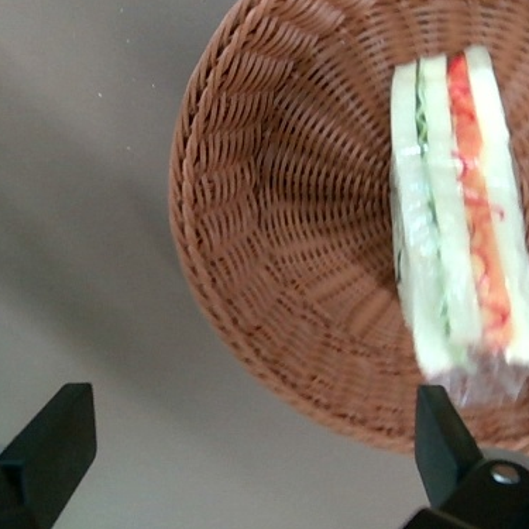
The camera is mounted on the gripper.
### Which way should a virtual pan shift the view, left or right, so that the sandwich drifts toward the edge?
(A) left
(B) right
A

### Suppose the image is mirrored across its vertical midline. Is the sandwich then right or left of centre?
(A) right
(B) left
B

